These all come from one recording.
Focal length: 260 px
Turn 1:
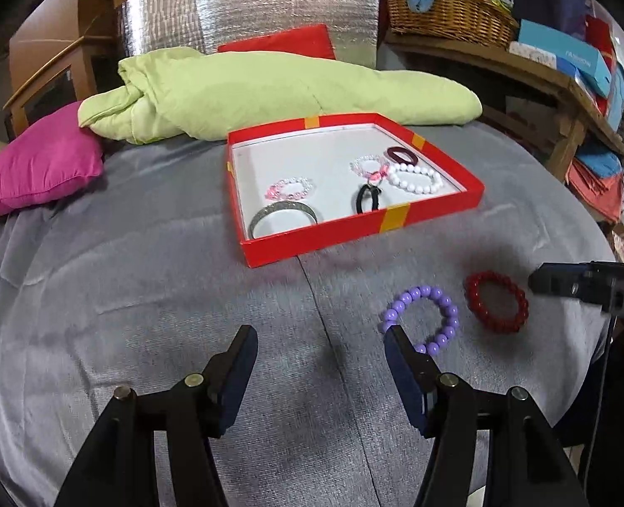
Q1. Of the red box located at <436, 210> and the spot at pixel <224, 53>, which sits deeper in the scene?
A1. The spot at pixel <224, 53>

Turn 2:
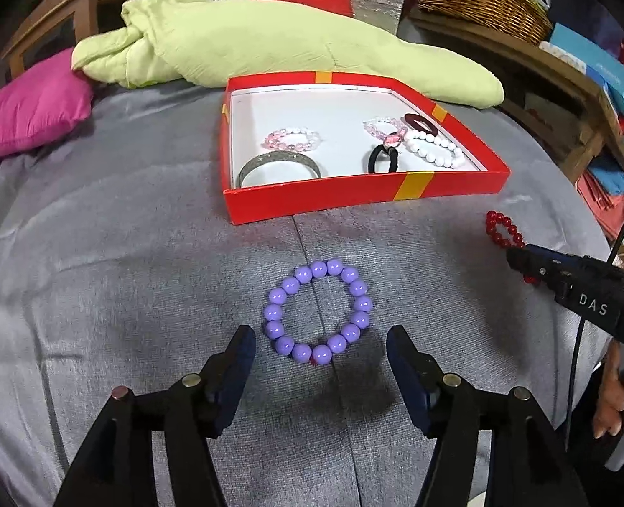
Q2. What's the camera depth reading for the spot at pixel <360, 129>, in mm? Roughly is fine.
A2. 250 mm

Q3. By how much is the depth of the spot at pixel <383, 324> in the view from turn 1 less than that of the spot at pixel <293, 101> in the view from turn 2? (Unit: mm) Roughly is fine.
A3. 120 mm

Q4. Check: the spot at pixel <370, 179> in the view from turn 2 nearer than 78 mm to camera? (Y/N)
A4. N

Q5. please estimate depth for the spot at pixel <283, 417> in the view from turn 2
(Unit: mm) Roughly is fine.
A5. 104 mm

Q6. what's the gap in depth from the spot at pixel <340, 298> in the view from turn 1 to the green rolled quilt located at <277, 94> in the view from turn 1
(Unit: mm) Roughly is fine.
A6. 189 mm

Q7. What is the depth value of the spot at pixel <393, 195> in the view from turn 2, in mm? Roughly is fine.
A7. 183 mm

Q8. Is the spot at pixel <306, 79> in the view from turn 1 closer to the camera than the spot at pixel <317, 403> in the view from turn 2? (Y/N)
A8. N

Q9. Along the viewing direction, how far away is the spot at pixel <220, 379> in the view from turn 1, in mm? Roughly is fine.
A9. 75 mm

